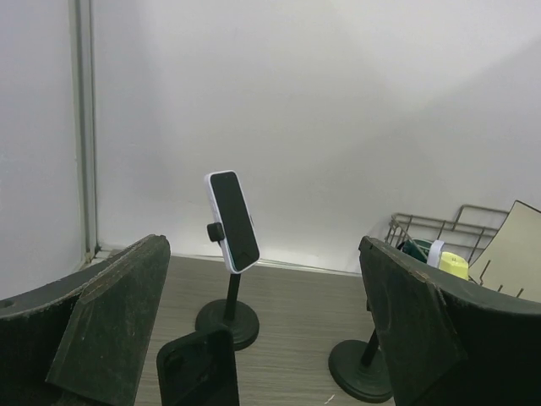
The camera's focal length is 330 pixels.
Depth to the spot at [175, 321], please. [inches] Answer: Relative to the camera, the spot at [175, 321] sits at a depth of 22.5 inches.
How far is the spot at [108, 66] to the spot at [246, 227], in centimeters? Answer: The spot at [108, 66] and the spot at [246, 227] sit about 41.8 centimeters from each other.
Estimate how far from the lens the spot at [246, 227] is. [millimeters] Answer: The camera is separated from the spot at [246, 227] by 511 millimeters.
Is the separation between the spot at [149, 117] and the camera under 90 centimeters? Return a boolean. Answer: true
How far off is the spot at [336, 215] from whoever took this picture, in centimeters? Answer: From where the picture was taken, the spot at [336, 215] is about 78.6 centimeters away.
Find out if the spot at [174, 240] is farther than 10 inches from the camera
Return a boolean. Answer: true
